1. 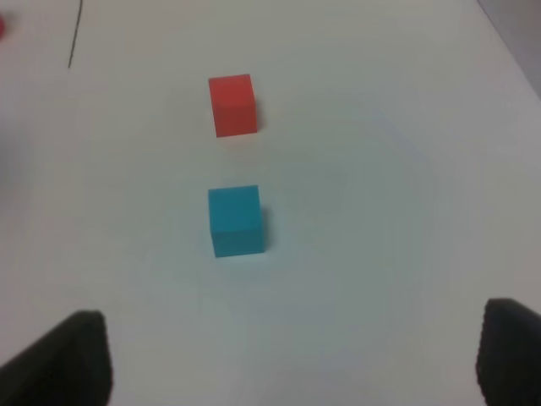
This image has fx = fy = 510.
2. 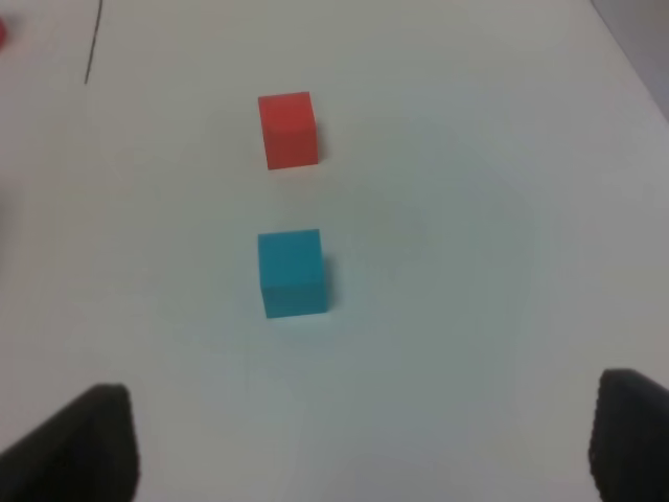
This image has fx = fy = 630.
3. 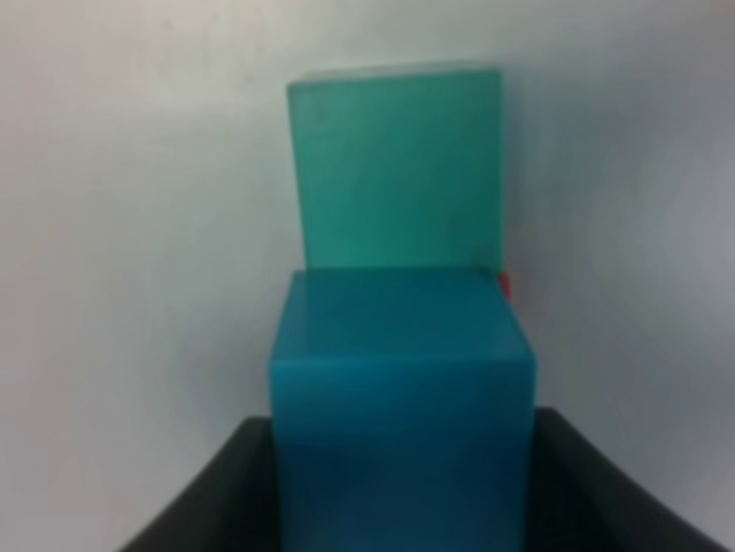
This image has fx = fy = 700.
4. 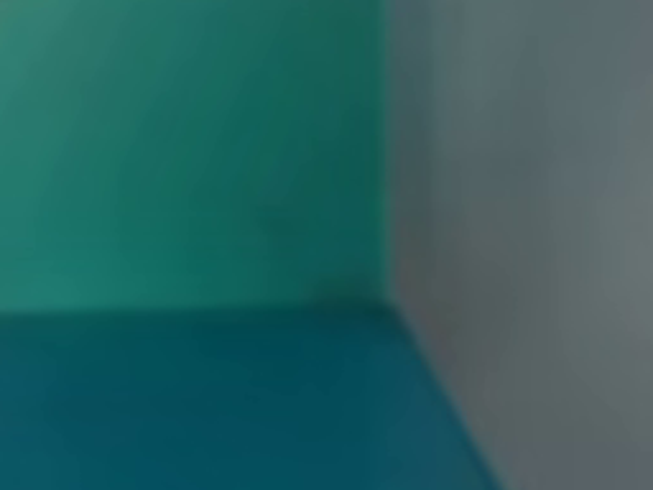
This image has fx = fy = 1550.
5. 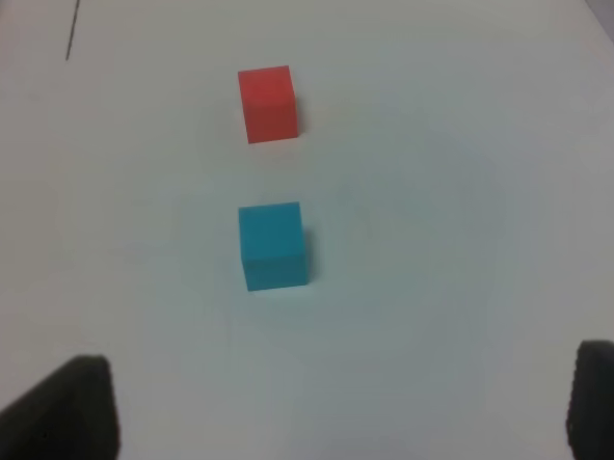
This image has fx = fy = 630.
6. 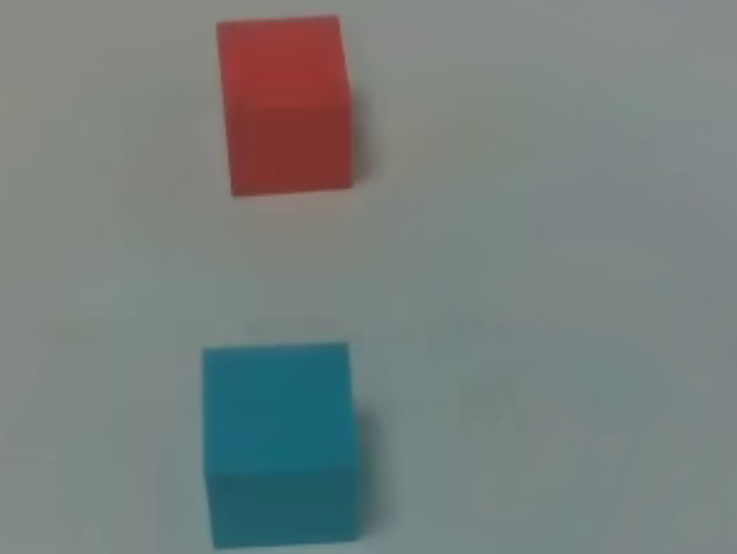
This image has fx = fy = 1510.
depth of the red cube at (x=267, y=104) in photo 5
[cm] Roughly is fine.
48

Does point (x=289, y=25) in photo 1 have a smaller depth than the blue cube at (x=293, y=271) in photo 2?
no

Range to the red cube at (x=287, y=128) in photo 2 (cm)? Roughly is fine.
48

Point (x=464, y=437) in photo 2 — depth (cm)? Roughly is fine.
38

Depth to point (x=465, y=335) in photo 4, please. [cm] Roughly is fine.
18

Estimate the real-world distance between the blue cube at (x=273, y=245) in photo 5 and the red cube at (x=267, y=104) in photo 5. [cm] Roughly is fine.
14

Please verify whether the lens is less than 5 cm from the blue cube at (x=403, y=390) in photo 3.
no

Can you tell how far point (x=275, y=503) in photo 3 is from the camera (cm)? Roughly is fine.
12

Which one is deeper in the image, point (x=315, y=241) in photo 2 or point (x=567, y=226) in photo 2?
point (x=567, y=226) in photo 2

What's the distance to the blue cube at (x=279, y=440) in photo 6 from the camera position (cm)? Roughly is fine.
40

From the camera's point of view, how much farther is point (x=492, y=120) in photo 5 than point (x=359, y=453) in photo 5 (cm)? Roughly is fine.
17

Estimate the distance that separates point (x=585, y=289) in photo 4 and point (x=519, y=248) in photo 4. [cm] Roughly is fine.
1

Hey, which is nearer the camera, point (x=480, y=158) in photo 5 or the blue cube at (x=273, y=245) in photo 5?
blue cube at (x=273, y=245) in photo 5

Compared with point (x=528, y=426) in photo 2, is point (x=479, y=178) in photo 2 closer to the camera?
no

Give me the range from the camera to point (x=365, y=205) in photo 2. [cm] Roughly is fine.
50

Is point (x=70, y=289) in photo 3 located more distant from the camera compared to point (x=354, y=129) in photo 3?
yes

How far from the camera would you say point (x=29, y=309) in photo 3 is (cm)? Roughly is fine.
17

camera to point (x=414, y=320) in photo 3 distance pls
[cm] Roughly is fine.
12

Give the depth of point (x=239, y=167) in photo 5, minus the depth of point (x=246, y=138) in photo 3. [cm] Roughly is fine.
35

